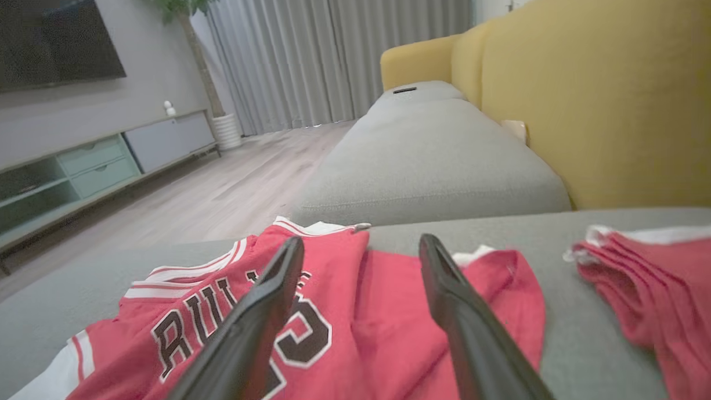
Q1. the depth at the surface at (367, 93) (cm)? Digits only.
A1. 357.2

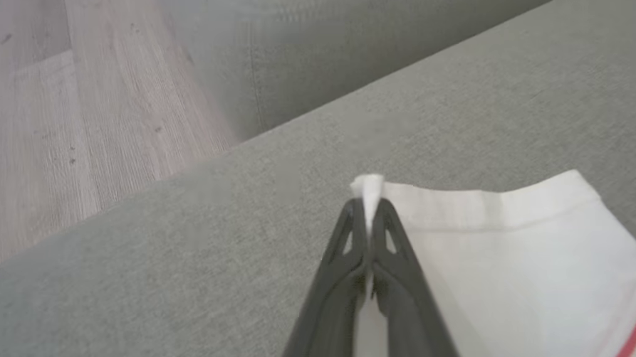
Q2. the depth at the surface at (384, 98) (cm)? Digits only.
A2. 21.9

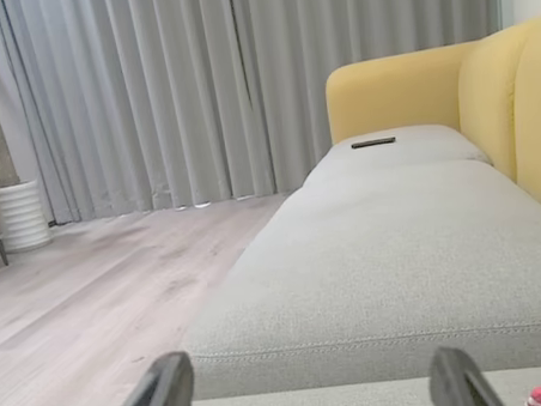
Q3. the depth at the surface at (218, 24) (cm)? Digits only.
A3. 381.5

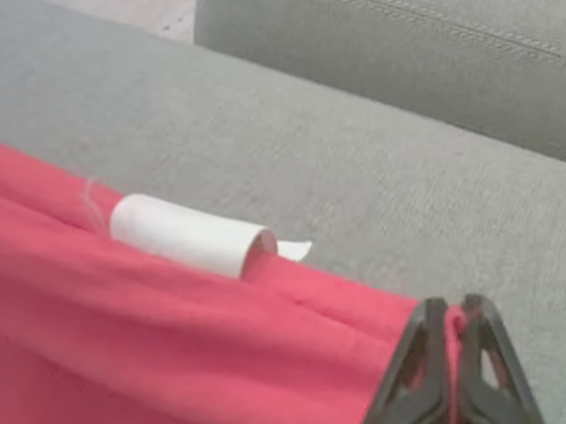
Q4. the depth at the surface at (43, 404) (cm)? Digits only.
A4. 18.1

